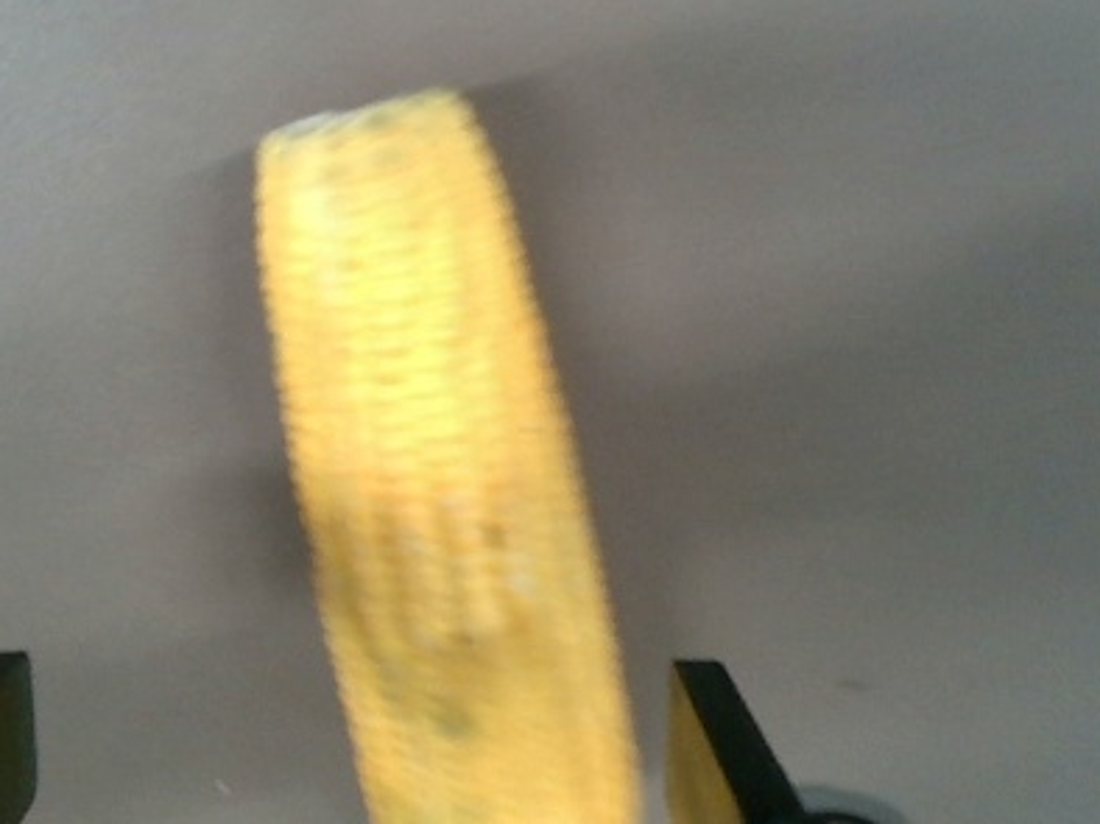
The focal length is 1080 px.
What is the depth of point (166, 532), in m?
0.225
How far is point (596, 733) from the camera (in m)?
0.190
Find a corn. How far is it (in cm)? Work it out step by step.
Position in the image: (439, 568)
Opposite edges: (310, 550), (586, 489)
Size in the image = √((586 - 310)² + (550 - 489)²) = 283 px
True size ≈ 4.9 cm
Depth = focal length × true size / size in the image = 1080 × 4.9 / 283 = 18.7 cm
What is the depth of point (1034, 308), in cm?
21.8
